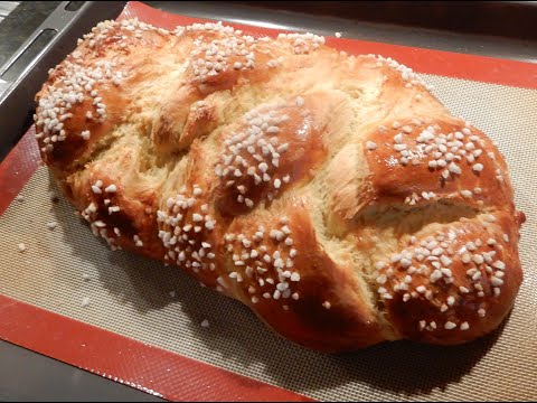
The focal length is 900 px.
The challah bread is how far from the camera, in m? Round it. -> It's about 0.59 meters away.
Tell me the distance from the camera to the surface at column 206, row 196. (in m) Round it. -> The camera is 0.61 meters from the surface at column 206, row 196.
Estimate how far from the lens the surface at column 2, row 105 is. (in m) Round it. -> It's 0.75 meters away.
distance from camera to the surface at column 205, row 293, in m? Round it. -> 0.66 meters.
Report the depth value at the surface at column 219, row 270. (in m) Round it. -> It's about 0.61 meters away.
